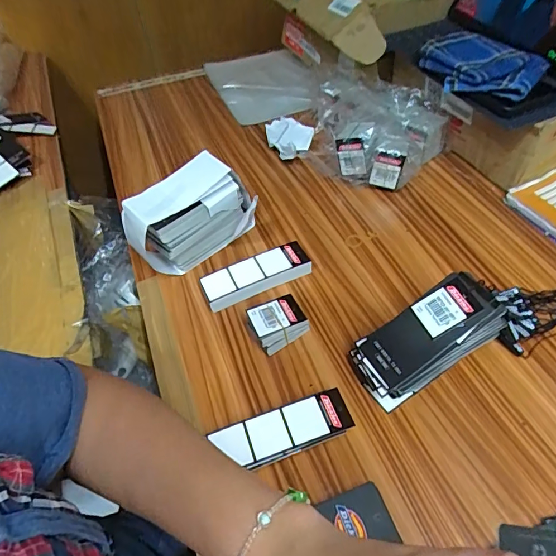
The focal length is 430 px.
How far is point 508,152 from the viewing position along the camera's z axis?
52.6cm

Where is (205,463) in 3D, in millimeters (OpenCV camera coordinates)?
(-44, 112, 261)

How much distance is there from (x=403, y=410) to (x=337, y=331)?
101 mm

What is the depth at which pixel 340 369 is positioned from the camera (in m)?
0.41

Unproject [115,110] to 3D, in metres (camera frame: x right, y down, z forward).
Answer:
(-0.298, -0.308, 0.796)

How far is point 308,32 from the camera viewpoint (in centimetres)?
73.2

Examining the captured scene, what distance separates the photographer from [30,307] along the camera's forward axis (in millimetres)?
494

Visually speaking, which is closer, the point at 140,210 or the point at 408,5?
the point at 140,210

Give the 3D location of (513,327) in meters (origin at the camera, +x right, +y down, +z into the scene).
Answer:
(0.221, 0.046, 0.407)

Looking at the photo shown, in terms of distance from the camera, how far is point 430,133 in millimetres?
573

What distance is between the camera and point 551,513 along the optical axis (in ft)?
1.07

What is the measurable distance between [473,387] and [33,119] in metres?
0.78

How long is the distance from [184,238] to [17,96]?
619 millimetres

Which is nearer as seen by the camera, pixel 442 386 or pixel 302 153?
pixel 442 386

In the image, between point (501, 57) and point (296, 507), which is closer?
point (296, 507)

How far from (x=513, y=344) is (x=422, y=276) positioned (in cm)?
12.0

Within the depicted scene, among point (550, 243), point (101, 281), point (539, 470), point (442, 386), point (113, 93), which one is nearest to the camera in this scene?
point (539, 470)

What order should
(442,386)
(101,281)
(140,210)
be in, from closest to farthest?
(442,386)
(140,210)
(101,281)

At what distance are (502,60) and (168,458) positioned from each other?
0.55 meters

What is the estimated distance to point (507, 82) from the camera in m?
0.48

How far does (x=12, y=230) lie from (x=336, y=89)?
488 millimetres

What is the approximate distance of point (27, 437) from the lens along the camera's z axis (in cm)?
25.2

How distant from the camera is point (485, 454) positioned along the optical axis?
0.36 m
